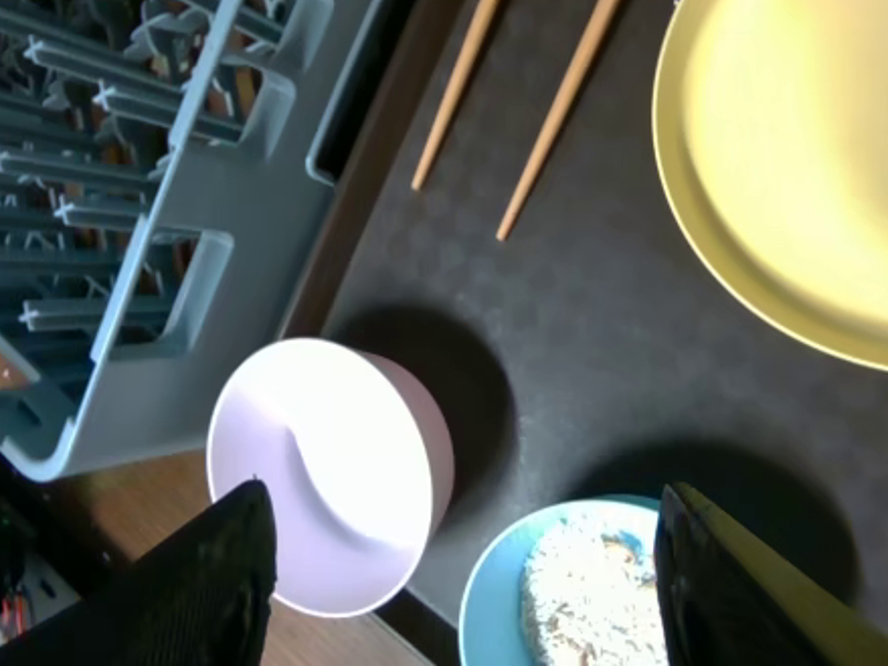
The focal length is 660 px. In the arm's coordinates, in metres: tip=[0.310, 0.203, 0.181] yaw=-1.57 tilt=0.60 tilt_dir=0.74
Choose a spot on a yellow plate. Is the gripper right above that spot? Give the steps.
Yellow plate: at (882, 96)
Where the gripper would land: (651, 388)
Offset right in the image ≈ 0.079 m
Offset up in the image ≈ 0.107 m
Image right, in the arm's axes = (cos(yaw), sin(yaw)) = (cos(-1.57), sin(-1.57)) = (0.001, -1.000)
Image up, in the arm's axes = (-sin(yaw), cos(yaw)) = (1.000, 0.001)
Move = offset right × image right + offset up × image up = 0.079 × (0.001, -1.000) + 0.107 × (1.000, 0.001) = (0.107, -0.079) m
Goal = tip + move = (0.310, 0.203) + (0.107, -0.079) = (0.417, 0.124) m
Length of the move = √(0.107² + (-0.079)²) = 0.133 m
Lined up (within 0.02 m)? 0.133 ≥ 0.02, so no
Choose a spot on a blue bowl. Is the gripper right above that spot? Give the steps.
Blue bowl: at (500, 584)
Where the gripper would land: (651, 388)
Offset right in the image ≈ -0.055 m
Offset up in the image ≈ -0.082 m
Image right, in the arm's axes = (cos(yaw), sin(yaw)) = (cos(-1.57), sin(-1.57)) = (0.001, -1.000)
Image up, in the arm's axes = (-sin(yaw), cos(yaw)) = (1.000, 0.001)
Move = offset right × image right + offset up × image up = -0.055 × (0.001, -1.000) + (-0.082) × (1.000, 0.001) = (-0.082, 0.055) m
Goal = tip + move = (0.310, 0.203) + (-0.082, 0.055) = (0.228, 0.258) m
Length of the move = √((-0.082)² + 0.055²) = 0.099 m
Lined up (within 0.02 m)? 0.099 ≥ 0.02, so no
